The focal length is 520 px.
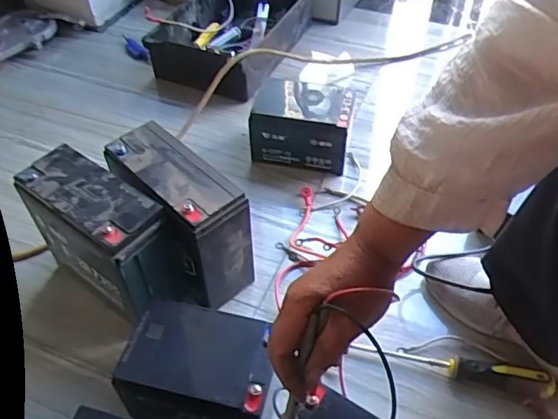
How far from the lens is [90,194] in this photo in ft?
1.898

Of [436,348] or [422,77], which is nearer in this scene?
[436,348]

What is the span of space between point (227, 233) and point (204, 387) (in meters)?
0.174

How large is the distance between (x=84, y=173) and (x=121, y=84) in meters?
0.493

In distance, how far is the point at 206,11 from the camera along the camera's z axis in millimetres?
1128

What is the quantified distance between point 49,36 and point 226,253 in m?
0.774

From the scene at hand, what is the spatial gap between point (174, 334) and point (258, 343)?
89 millimetres

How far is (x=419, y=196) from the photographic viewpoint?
377mm

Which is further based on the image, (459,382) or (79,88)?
(79,88)

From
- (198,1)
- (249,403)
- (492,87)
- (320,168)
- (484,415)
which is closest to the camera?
(492,87)

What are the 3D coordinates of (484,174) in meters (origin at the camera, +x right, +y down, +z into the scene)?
(0.134, -0.023, 0.337)

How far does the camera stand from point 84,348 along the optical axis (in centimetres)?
64.2

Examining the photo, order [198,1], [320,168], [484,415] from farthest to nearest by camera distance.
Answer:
1. [198,1]
2. [320,168]
3. [484,415]

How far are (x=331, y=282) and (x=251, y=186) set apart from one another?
0.453 meters

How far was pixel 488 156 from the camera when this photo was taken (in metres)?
0.328

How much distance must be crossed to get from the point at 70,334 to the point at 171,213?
23.2 centimetres

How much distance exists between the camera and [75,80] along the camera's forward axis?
1.040 meters

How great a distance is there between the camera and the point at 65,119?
3.147ft

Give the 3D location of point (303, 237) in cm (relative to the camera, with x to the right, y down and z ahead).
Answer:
(3.6, 4.2, 76.6)

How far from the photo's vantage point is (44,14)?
44.13 inches

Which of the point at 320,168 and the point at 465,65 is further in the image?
the point at 320,168

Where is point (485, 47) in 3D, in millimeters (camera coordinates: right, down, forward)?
(132, -104, 330)

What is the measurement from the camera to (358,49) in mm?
1140
